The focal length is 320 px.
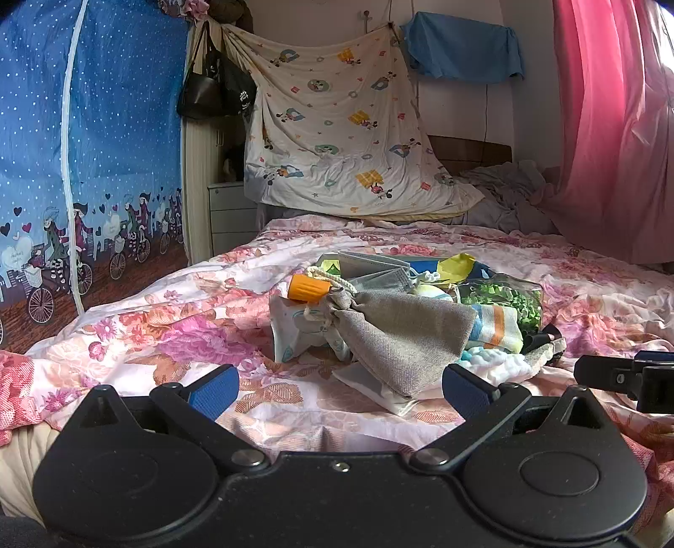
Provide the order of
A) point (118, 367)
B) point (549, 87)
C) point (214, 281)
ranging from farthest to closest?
point (549, 87), point (214, 281), point (118, 367)

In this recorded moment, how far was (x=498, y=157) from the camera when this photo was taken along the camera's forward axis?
185.6 centimetres

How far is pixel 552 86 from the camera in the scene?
1270 mm

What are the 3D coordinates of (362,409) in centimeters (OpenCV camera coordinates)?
(1.7, 9.9, 25.0)

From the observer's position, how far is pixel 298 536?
1.55 inches

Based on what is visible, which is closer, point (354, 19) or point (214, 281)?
point (214, 281)

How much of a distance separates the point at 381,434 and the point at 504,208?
1.393 meters

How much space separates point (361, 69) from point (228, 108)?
0.925m

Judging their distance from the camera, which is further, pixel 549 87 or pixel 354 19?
pixel 354 19

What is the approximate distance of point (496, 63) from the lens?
161.2 cm

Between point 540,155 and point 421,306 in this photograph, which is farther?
point 540,155

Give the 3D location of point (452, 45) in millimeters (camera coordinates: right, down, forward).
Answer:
(789, -1749, 1637)

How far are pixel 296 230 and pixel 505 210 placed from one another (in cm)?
94.6

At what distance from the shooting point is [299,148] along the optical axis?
152.7 centimetres

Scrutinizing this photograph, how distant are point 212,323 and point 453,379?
37.4 cm

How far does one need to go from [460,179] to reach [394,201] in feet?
1.298

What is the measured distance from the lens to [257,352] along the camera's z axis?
34.9 centimetres

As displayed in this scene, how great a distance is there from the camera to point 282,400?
10.37 inches

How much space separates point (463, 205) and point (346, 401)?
122.9 cm

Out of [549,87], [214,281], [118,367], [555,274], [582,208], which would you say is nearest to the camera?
[118,367]

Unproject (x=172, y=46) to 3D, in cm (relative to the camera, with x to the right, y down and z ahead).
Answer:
(-87.3, -125.9, 107.7)

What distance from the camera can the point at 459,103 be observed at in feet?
6.048

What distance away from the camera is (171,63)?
3.659ft
